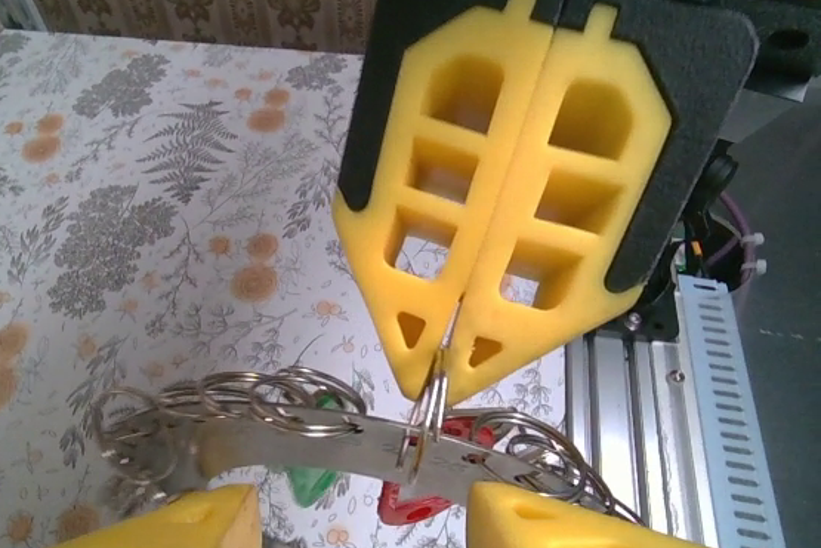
- If both were the same real size, which would look bigger in the photo: the flat silver strip at 318,443 or the aluminium rail at 623,409?
- The flat silver strip.
- Splitting the photo down the middle, which half would be safe to throw away if the aluminium rail at 623,409 is needed, right or left?
- Left.
- If a scanner swept across the photo starting from its right edge, which would it reach first, the aluminium rail at 623,409 or the flat silver strip at 318,443?
- The aluminium rail.
